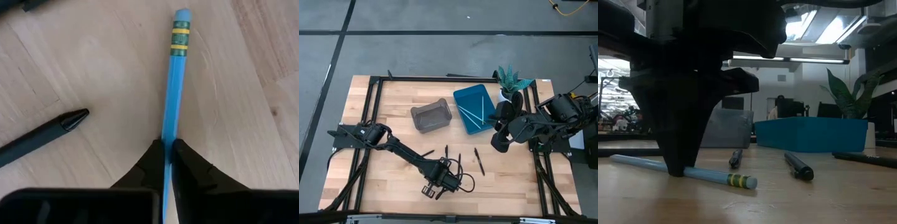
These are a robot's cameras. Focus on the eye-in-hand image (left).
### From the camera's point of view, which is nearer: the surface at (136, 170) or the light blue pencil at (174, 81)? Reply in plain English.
Out of the surface at (136, 170) and the light blue pencil at (174, 81), closest to the camera is the surface at (136, 170).

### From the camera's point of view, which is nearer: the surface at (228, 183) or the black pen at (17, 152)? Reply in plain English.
Out of the surface at (228, 183) and the black pen at (17, 152), closest to the camera is the surface at (228, 183).

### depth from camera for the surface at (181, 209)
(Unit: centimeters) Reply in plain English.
The surface at (181, 209) has a depth from the camera of 8.0 centimeters.

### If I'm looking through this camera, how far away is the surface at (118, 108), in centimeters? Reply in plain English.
From where the picture was taken, the surface at (118, 108) is about 10.4 centimeters away.

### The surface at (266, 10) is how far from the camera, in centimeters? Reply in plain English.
Along the camera's viewing axis, the surface at (266, 10) is 8.9 centimeters out.

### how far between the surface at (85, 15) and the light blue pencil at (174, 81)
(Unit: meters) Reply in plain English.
The 3D distance between the surface at (85, 15) and the light blue pencil at (174, 81) comes to 0.051 meters.

